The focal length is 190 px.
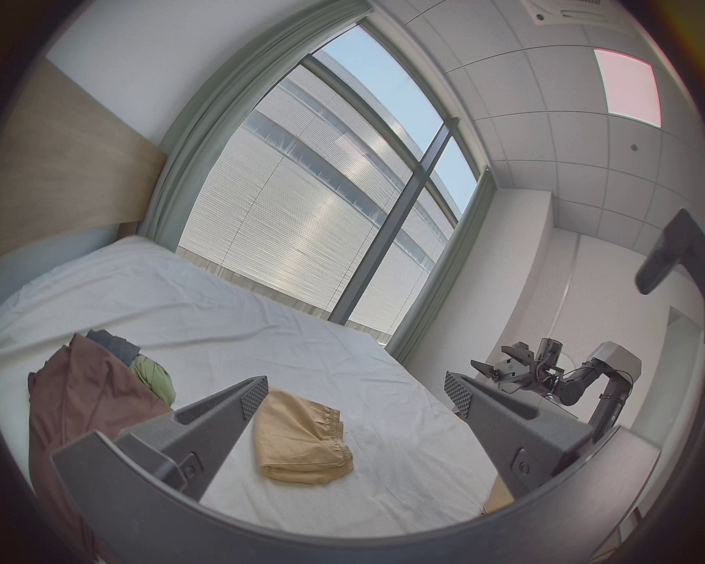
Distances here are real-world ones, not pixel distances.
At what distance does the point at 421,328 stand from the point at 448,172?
1.864 metres

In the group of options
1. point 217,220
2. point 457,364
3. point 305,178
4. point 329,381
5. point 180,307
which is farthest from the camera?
point 457,364

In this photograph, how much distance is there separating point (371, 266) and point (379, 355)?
0.743 meters

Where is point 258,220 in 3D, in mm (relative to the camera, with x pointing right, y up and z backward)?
(-622, 418, -1162)

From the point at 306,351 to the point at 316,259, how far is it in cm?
80.4

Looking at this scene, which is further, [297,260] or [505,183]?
[505,183]

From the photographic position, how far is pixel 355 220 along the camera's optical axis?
5.076 ft

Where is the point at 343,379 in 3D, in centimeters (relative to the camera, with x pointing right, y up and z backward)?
(-3.9, -43.4, -79.8)

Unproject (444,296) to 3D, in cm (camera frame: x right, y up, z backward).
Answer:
(110.3, -16.0, -212.2)

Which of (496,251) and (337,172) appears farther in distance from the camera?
(496,251)

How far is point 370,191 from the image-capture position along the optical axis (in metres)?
1.529

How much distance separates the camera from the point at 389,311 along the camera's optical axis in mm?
1935

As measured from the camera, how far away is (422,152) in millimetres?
1677

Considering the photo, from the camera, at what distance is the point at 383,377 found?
103.7 cm

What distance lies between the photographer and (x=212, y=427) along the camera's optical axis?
1.64 inches

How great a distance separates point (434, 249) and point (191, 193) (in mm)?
2209

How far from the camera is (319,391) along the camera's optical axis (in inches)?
24.71

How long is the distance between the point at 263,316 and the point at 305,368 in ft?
1.271

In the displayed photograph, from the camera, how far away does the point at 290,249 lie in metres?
1.338

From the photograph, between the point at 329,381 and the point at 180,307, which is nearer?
the point at 180,307

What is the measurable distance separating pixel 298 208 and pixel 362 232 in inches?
23.33

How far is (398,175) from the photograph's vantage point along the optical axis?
5.300 feet

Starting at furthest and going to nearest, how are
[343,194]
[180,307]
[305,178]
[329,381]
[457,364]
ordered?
1. [457,364]
2. [343,194]
3. [305,178]
4. [329,381]
5. [180,307]
